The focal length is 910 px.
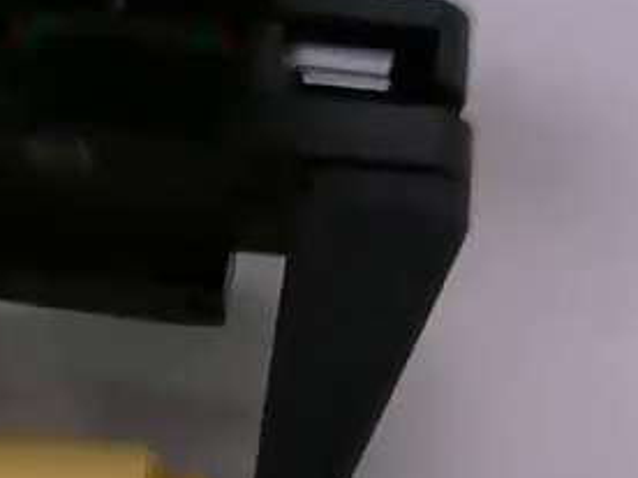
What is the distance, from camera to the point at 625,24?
0.313 m

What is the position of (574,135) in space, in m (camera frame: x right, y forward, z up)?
(0.070, 0.263, 0.028)

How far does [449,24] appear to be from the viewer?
0.410 feet

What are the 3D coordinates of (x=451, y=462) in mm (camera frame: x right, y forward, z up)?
(25, 176, -44)

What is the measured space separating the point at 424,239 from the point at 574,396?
98 mm

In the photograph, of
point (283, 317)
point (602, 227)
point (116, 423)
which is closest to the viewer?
point (283, 317)

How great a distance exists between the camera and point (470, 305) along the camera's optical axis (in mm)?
208

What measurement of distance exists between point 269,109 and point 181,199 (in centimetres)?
1.9

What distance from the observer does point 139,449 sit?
0.122 metres

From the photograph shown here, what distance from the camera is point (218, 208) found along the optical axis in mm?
126

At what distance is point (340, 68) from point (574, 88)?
0.555 ft

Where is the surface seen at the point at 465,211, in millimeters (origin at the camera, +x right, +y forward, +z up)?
(17, 113, 3)

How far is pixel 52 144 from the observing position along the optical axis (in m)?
0.113

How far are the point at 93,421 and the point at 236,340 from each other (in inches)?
1.41

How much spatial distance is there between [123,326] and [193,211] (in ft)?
0.231

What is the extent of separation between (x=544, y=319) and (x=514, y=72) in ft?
0.331

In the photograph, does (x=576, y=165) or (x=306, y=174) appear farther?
(x=576, y=165)

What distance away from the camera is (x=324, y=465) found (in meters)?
0.112

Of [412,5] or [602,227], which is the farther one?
[602,227]

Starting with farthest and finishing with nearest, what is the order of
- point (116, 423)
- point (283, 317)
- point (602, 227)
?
point (602, 227) > point (116, 423) > point (283, 317)

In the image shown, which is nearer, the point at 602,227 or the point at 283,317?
the point at 283,317

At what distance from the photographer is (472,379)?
0.630 feet

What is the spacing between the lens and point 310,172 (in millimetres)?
111
